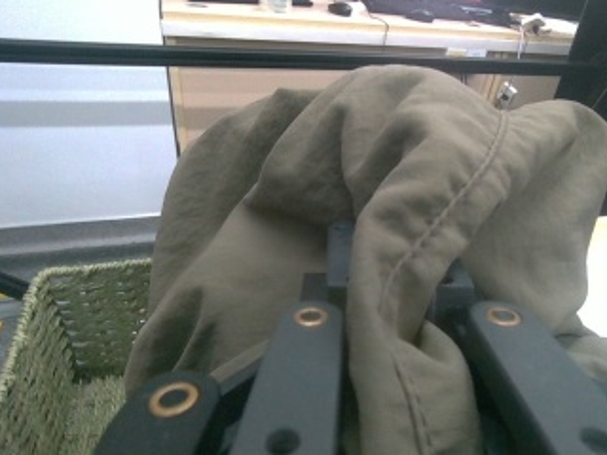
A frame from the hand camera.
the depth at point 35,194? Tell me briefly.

Point 35,194 is at a depth of 1.38 metres.

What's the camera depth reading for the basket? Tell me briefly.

The camera sees the basket at a depth of 0.33 metres.

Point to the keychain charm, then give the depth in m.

I can't tell, because I don't see any keychain charm.

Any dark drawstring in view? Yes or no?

no

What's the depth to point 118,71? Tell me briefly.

Along the camera's viewing axis, point 118,71 is 1.23 metres out.

